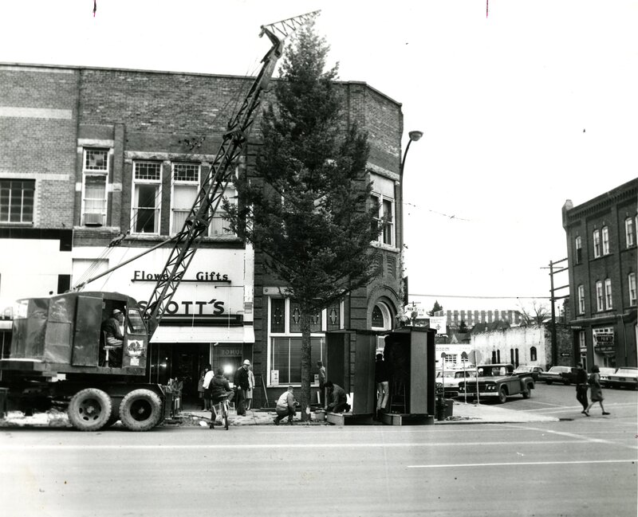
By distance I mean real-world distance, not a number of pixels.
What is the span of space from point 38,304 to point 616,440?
12888mm

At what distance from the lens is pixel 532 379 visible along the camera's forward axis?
96.3 feet

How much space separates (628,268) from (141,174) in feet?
54.1

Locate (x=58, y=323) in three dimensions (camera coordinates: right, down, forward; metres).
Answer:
(-5.85, 1.45, 14.88)

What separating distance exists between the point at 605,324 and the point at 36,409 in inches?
499

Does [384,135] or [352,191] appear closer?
[352,191]

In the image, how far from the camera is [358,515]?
7.23m

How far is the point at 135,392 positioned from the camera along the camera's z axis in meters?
15.3

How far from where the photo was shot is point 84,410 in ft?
49.5

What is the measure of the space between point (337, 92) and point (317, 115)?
4.13 meters

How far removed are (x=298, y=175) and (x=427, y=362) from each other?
6523 mm

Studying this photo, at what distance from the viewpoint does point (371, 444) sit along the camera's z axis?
493 inches

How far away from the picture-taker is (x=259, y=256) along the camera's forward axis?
22.8m

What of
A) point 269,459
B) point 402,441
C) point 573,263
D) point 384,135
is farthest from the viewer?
point 384,135

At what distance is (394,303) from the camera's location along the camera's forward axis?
24.5 metres

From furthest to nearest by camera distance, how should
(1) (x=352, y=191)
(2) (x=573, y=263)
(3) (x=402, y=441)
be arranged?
1. (1) (x=352, y=191)
2. (2) (x=573, y=263)
3. (3) (x=402, y=441)

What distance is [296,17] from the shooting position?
18.7 m

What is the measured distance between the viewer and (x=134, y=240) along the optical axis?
73.0 ft

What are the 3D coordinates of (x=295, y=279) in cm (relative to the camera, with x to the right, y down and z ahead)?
(-68, 60, 1916)

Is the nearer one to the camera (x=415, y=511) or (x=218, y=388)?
(x=415, y=511)

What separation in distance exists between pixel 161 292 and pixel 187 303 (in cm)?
298

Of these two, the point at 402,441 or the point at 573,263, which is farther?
the point at 573,263

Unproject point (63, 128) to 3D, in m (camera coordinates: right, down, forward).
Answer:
(-8.60, -4.37, 22.25)
